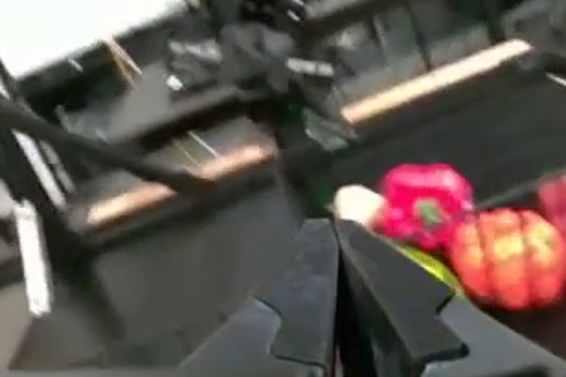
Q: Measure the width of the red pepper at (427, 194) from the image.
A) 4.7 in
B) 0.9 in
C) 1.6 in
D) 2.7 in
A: D
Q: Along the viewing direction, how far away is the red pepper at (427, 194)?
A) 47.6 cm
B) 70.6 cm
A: A
